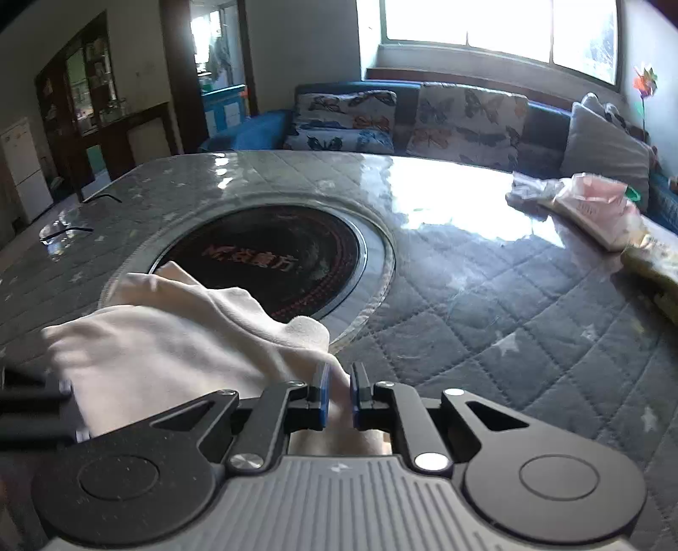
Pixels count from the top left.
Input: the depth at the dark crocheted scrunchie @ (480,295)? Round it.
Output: no dark crocheted scrunchie in this image
